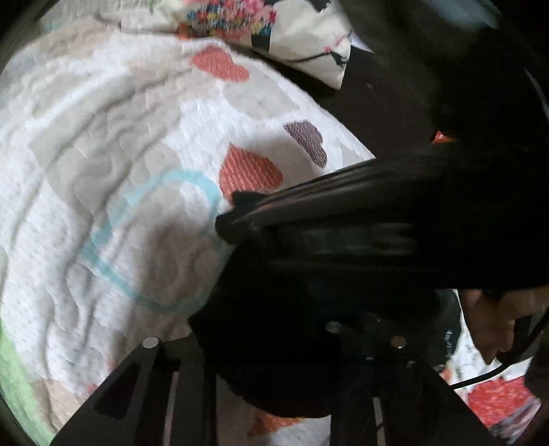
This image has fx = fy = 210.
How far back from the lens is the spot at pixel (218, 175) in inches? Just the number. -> 6.6
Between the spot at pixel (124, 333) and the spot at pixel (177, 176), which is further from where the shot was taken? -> spot at pixel (177, 176)
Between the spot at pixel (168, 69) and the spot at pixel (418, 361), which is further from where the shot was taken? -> spot at pixel (168, 69)
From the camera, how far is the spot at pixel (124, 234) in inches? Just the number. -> 4.3
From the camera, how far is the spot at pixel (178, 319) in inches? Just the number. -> 4.4
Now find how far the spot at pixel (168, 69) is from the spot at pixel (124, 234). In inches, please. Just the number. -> 7.1
